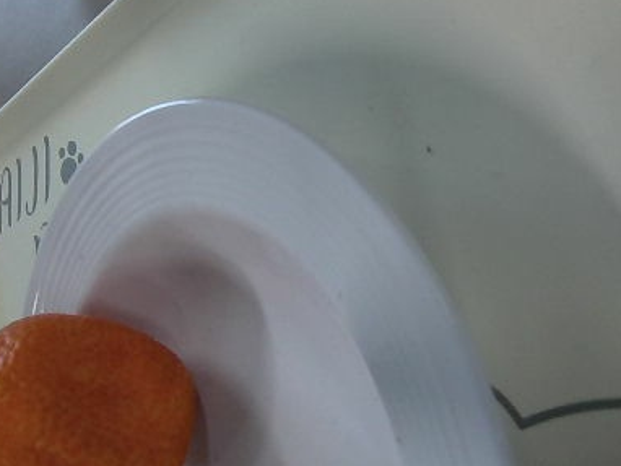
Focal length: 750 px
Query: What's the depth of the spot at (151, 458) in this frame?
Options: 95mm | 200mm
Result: 200mm
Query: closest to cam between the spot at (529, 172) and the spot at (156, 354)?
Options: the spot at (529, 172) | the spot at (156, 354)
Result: the spot at (529, 172)
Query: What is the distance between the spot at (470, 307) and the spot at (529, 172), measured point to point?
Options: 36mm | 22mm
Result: 36mm
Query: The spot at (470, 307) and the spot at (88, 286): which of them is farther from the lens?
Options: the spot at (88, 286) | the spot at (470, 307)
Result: the spot at (88, 286)
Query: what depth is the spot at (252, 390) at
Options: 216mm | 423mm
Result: 216mm
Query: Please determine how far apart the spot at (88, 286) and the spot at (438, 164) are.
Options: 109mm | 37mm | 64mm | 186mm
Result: 109mm
